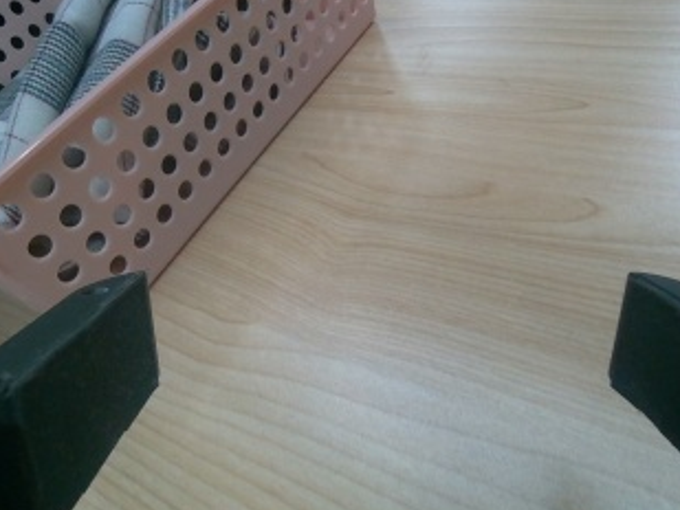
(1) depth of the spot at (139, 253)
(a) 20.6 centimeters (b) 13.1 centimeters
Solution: a
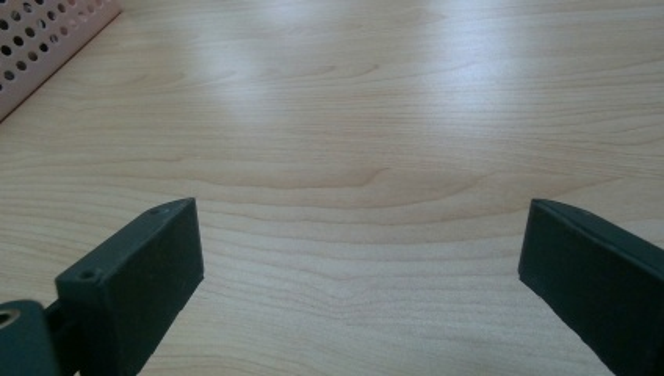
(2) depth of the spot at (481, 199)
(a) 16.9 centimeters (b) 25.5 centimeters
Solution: a
